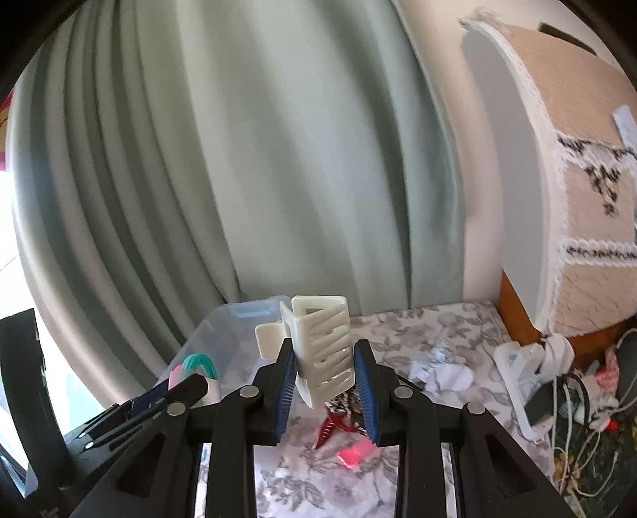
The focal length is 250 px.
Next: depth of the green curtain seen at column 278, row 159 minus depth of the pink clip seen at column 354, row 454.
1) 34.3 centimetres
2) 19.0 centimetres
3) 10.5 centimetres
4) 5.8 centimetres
3) 10.5 centimetres
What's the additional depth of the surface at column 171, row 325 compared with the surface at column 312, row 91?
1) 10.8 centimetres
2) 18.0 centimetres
2) 18.0 centimetres
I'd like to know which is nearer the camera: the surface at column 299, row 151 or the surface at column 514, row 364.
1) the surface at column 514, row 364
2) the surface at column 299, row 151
1) the surface at column 514, row 364
